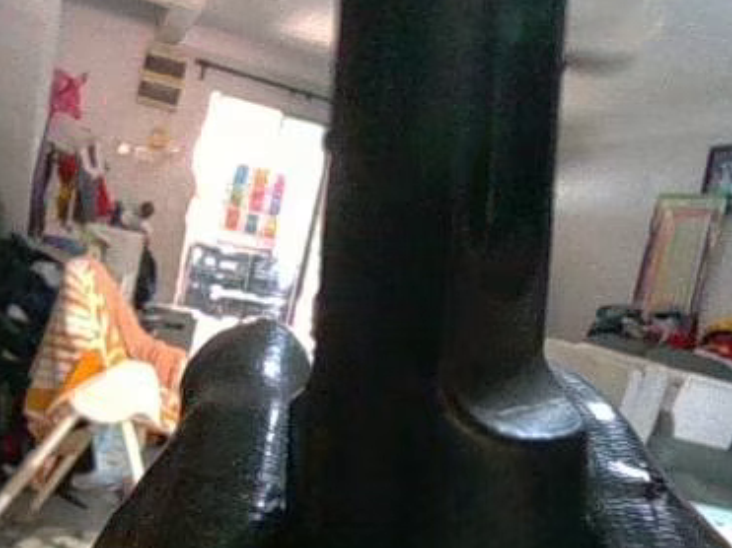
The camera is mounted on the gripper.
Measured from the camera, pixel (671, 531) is 62 mm away.
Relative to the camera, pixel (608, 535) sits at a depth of 62 mm.
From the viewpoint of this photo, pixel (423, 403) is 58 mm away.
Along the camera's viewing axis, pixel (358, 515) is 59 mm out.
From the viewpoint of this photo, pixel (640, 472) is 67 mm away.
